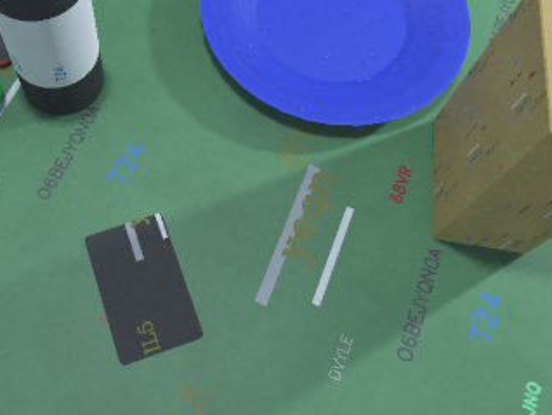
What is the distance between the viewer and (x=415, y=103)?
49.5 centimetres

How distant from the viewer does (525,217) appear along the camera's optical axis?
1.406ft

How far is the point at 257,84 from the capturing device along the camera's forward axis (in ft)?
1.593

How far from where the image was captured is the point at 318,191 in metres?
0.480

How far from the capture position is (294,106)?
48.2cm

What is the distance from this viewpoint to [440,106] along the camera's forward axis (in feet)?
1.698

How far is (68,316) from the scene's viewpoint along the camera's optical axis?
42.7 centimetres

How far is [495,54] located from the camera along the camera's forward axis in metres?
0.409

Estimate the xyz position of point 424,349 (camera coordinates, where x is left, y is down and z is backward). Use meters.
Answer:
(-0.090, 0.086, -0.453)

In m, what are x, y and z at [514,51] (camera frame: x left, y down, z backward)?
(-0.129, -0.085, -0.383)
